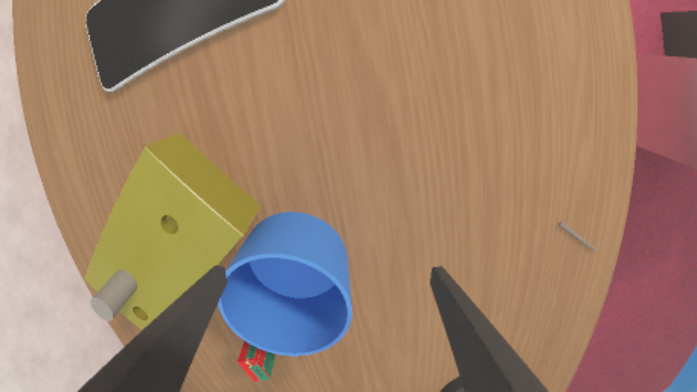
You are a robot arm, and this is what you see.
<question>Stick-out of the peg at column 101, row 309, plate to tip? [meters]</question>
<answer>0.037</answer>
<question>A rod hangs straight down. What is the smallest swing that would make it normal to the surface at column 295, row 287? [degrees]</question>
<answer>0</answer>
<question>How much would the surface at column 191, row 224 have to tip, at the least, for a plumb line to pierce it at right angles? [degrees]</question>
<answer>0</answer>
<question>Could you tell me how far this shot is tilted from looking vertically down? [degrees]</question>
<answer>21</answer>
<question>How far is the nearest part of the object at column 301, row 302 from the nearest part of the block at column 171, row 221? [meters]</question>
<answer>0.005</answer>
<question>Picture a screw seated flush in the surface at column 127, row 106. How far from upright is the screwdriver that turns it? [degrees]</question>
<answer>0</answer>
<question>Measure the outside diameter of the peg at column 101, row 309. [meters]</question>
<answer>0.021</answer>
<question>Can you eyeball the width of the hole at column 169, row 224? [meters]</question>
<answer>0.014</answer>
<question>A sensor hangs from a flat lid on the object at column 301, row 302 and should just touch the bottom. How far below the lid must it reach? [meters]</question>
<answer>0.061</answer>
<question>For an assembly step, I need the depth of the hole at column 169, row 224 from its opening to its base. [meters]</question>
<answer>0.008</answer>
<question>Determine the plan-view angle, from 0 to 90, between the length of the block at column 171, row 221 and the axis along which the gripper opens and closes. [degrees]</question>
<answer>46</answer>
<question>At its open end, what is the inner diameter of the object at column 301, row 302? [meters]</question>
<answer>0.081</answer>
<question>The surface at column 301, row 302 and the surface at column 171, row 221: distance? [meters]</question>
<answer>0.123</answer>
